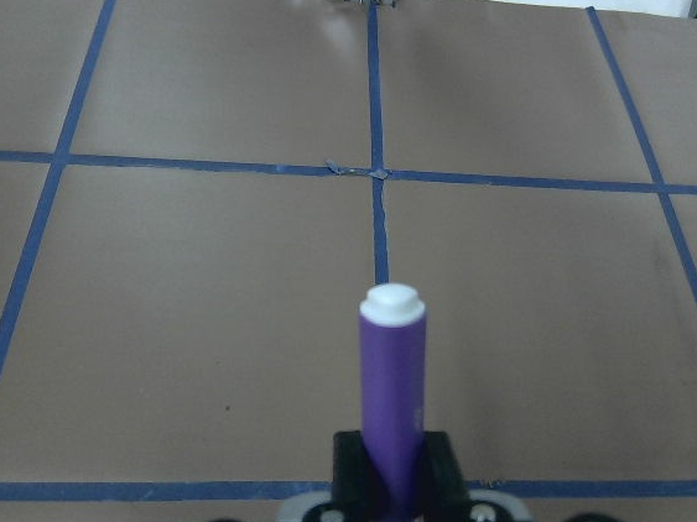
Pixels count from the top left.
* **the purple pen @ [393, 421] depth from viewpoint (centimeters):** 14
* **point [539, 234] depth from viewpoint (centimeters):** 45
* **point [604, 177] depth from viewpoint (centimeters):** 48
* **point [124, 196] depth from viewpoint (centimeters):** 43
